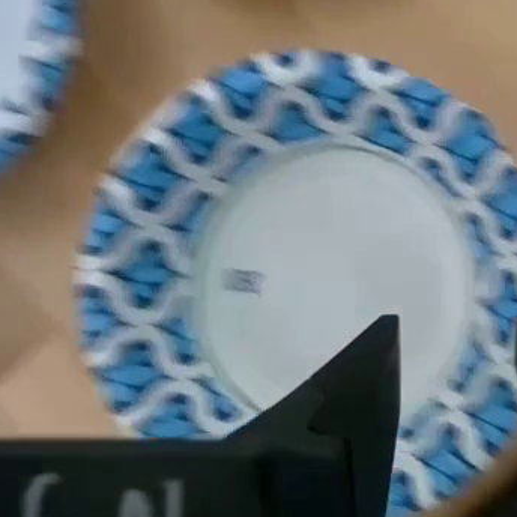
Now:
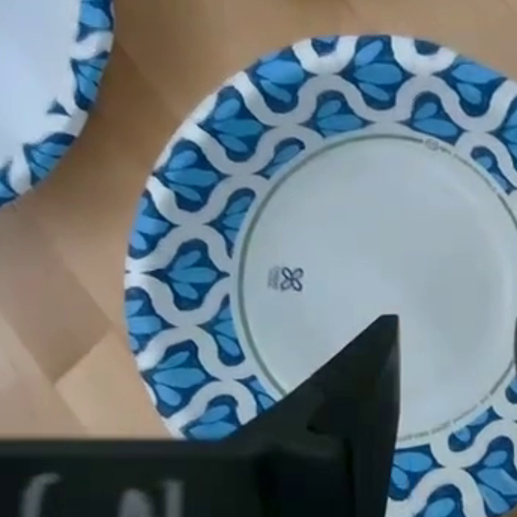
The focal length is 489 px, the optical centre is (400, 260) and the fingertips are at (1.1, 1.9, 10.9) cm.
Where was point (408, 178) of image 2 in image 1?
[362, 187]
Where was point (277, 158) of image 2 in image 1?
[236, 164]
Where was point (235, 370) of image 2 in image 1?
[189, 369]
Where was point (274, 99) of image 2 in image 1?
[235, 107]
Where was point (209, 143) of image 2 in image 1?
[170, 146]
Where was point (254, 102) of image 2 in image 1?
[216, 109]
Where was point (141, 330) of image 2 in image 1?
[95, 328]
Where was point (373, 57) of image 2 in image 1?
[330, 72]
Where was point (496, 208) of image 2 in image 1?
[442, 214]
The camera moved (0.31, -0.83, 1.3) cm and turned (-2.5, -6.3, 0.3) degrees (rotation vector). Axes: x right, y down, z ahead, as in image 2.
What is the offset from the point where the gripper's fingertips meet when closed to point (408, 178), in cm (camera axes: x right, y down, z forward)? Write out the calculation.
Same point in image 1: (362, 187)
Lens distortion: small
Without the rotation = (362, 187) rotated by (2.5, 6.3, -0.3) degrees = (415, 165)
Parallax in y = 165 - 178 = -13 px
Pixels from centre = 165 - 260 = -95 px
Depth = (focal length * move down - pixels from centre * move ahead) / parallax = (489 * (-0.83) - (-95) * 1.3) / (-13) = (-405.87 - (-123.5)) / (-13) = -282.37 / (-13) = 21.7 cm
Right of the camera = (x - centre x) * depth / focal length = (408 - 400) * 21.7 / 489 = 0.4 cm
Down from the camera = (y - centre y) * depth / focal length = (178 - 260) * 21.7 / 489 = -3.6 cm
From the fingertips = (right, down, depth) - fingertips = (0.4, -3.6, 21.7) - (1.1, 1.9, 10.9) = (-0.7, -5.5, 10.8) cm
Would closing now pinch that exact spot? no
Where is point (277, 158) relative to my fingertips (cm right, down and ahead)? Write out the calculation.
Same point in image 1: (236, 164)
Lens distortion: small
Without the rotation = (236, 164) rotated by (2.5, 6.3, -0.3) degrees = (292, 146)
Parallax in x = 292 - 277 = 15 px
Pixels from centre = 292 - 400 = -108 px
Depth = (focal length * move right - pixels from centre * move ahead) / parallax = (489 * 0.31 - (-108) * 1.3) / 15 = (151.59 - (-140.4)) / 15 = 291.99 / 15 = 19.5 cm
Right of the camera = (x - centre x) * depth / focal length = (277 - 400) * 19.5 / 489 = -4.9 cm
Down from the camera = (y - centre y) * depth / focal length = (158 - 260) * 19.5 / 489 = -4.1 cm
From the fingertips = (right, down, depth) - fingertips = (-4.9, -4.1, 19.5) - (1.1, 1.9, 10.9) = (-6.0, -6.0, 8.6) cm
Would closing now pinch that exact spot? no
